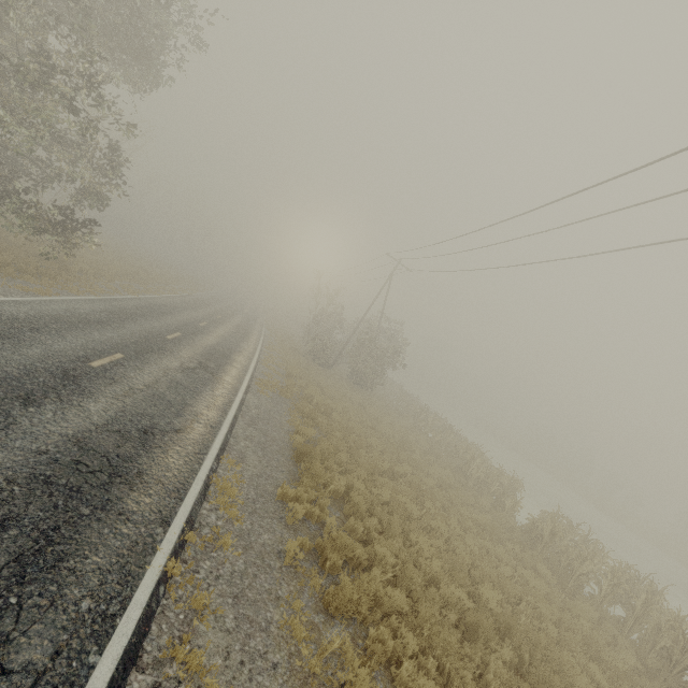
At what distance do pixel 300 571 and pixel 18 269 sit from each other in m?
15.6

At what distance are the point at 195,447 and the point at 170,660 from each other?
14.3 ft

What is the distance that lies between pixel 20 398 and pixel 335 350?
2881 cm

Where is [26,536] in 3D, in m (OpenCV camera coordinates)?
(-3.72, 2.26, 4.03)

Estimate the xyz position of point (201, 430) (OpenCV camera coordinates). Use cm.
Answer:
(-358, 218, 865)

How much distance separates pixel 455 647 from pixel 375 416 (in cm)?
1572

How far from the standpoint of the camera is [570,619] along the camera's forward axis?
9.22 m

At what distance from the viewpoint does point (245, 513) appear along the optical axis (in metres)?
6.85

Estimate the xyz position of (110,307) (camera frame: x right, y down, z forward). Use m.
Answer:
(-9.72, -1.50, 14.30)

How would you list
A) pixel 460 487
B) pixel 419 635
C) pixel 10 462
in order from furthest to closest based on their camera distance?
pixel 460 487 > pixel 419 635 > pixel 10 462

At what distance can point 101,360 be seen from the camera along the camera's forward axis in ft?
30.1

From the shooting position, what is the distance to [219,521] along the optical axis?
624cm

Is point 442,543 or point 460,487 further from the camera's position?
point 460,487

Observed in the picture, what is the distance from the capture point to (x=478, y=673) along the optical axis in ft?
20.8

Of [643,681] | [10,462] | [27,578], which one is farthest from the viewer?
[643,681]

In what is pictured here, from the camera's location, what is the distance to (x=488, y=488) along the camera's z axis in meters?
17.4

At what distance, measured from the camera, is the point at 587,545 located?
15.0 meters

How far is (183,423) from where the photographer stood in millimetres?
8469

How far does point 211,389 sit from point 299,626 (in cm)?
797

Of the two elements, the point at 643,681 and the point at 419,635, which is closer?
the point at 419,635

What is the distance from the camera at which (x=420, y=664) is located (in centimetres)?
569

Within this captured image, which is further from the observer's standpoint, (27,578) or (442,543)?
(442,543)
